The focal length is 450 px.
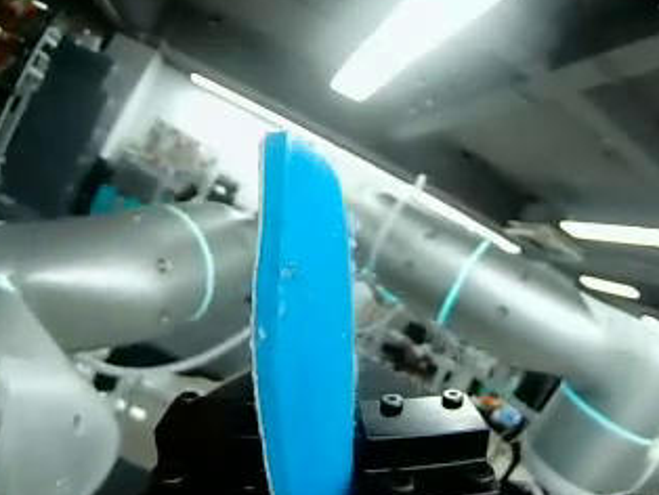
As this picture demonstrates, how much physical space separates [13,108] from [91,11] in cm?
134.1

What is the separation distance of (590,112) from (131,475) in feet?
9.944

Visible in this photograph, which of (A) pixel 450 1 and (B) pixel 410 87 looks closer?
(A) pixel 450 1

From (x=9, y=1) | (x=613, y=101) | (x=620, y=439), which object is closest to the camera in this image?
(x=620, y=439)

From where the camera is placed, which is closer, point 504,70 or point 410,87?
point 504,70

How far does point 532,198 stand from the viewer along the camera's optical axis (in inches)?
178.25

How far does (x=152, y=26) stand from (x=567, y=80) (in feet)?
12.650

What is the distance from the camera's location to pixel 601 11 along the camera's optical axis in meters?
1.871

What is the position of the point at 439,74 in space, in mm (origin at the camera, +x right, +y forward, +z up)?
(894, 3286, 1368)

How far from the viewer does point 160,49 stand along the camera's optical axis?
3940mm

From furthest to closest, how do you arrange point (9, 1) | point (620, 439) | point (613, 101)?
point (9, 1), point (613, 101), point (620, 439)

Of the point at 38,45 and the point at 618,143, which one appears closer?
the point at 618,143

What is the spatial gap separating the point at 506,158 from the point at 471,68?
4.093 ft

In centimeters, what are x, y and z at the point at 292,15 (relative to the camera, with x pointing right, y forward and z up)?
(-30.5, 336.7, 194.3)

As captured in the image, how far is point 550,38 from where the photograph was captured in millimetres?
2301

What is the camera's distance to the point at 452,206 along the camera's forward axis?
14.941ft

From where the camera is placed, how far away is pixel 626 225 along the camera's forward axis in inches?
139.22

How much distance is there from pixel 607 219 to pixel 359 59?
2991 mm

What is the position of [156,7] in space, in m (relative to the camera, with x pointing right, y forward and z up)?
(-1.781, 3.804, 2.419)

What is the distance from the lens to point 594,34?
1.942 metres

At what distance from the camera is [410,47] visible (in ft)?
7.370

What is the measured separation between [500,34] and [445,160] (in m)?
2.014

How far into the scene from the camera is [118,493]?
0.573 metres
